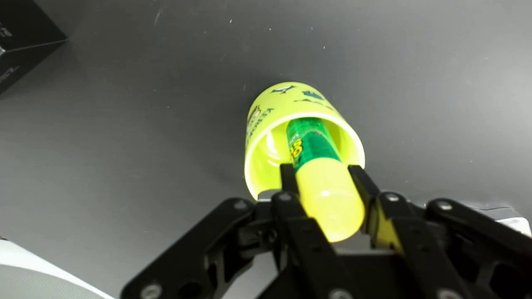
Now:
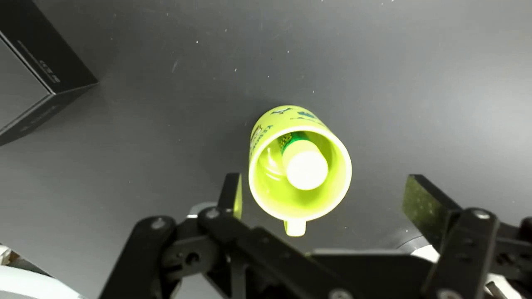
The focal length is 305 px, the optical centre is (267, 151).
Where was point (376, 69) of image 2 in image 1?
[401, 24]
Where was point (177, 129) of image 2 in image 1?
[165, 97]
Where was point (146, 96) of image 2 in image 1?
[126, 58]
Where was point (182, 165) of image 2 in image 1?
[172, 139]
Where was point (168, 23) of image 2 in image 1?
out of view
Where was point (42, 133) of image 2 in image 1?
[7, 102]
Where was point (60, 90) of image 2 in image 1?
[13, 47]
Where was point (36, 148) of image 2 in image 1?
[3, 119]
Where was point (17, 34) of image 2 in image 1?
out of view
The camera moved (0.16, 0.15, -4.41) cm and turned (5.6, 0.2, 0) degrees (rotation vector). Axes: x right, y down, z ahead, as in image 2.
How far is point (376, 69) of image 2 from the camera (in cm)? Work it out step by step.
In image 1: (401, 24)
Lens distortion: small
With the camera's turn undone = (401, 24) rotated by (-5.6, -0.2, 0) degrees = (395, 58)
Parallax in x = 395 - 376 = 19 px
Pixels from centre = 395 - 267 = 128 px
Depth = (focal length · move right - pixels from centre · move ahead) / parallax = (305 · 0.16 - 128 · (-4.41)) / 19 = (48.8 - (-564.48)) / 19 = 613.28 / 19 = 32.3 cm
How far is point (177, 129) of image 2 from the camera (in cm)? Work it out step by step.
In image 1: (165, 97)
Lens distortion: small
With the camera's turn undone = (165, 97) rotated by (-5.6, -0.2, 0) degrees = (165, 127)
Parallax in x = 165 - 177 = -12 px
Pixels from centre = 165 - 267 = -102 px
Depth = (focal length · move right - pixels from centre · move ahead) / parallax = (305 · 0.16 - (-102) · (-4.41)) / (-12) = (48.8 - 449.82) / (-12) = -401.02 / (-12) = 33.4 cm
